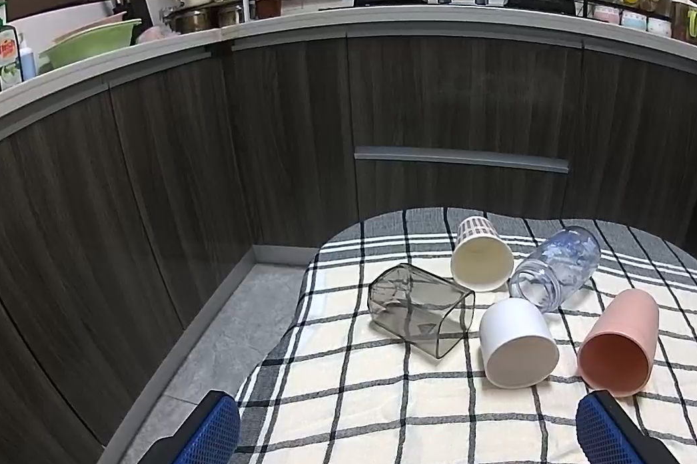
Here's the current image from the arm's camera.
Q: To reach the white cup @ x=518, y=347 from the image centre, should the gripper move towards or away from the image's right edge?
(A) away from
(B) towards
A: (B)
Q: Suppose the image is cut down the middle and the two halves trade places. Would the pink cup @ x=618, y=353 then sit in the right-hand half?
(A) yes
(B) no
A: (B)
